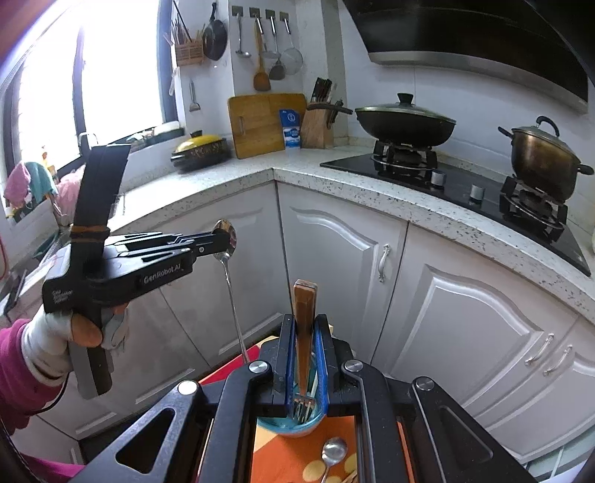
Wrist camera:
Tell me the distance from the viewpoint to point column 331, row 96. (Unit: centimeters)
78.4
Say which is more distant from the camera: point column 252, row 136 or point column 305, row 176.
point column 252, row 136
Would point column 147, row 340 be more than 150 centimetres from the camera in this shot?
No.
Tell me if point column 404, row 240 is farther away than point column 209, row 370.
No.
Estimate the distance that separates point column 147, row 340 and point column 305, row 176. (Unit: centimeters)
71.7
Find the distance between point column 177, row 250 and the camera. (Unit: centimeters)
16.0
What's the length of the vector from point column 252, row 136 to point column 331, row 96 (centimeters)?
38.4
